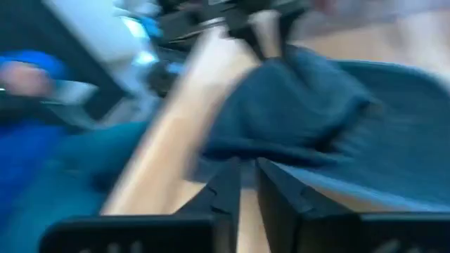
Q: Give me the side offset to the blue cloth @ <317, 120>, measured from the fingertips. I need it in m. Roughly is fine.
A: About 0.06 metres to the right, I think.
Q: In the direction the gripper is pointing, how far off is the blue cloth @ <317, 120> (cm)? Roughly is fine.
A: Roughly 8 centimetres ahead of the tips.
